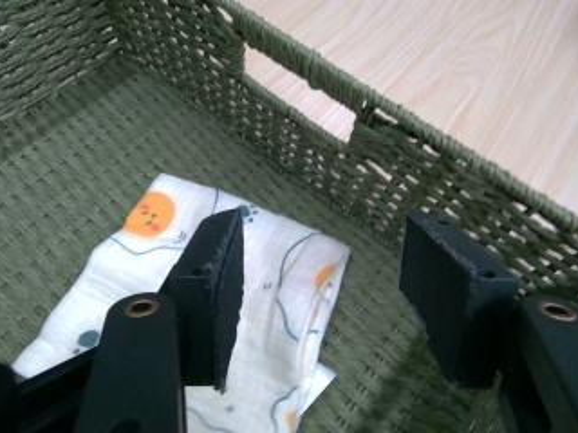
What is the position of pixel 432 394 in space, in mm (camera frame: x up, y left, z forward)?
(-106, -85, 232)

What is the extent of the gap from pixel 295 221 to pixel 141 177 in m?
0.117

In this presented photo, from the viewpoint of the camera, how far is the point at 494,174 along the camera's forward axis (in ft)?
0.543

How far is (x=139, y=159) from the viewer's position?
0.291m

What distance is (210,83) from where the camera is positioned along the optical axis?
27.6 cm

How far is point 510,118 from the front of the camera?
346mm

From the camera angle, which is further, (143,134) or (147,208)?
(143,134)

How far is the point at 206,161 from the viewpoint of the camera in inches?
11.60

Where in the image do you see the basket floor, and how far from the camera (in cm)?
[22,201], 27.0 cm

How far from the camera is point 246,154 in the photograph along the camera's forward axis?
30.0cm

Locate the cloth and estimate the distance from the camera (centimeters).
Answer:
(286, 278), 23.6 centimeters

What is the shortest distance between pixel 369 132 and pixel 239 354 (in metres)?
0.139

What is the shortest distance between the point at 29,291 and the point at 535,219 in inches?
11.18

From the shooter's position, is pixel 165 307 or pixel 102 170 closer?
pixel 165 307

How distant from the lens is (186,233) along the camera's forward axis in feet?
0.839

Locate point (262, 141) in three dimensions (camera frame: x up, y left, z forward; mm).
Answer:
(54, 19, 284)

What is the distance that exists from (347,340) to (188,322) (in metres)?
0.187

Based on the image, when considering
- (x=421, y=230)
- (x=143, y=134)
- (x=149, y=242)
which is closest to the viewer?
(x=421, y=230)

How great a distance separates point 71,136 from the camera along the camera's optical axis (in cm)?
29.7
